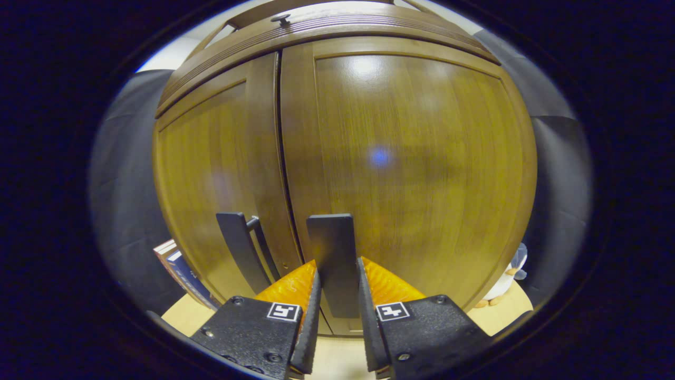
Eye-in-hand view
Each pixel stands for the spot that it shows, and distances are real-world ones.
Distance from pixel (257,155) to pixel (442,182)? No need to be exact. roughly 16 centimetres
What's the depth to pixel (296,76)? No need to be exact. roughly 11 centimetres
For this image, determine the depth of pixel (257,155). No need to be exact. roughly 13 centimetres
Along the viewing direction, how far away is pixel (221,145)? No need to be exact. roughly 13 centimetres
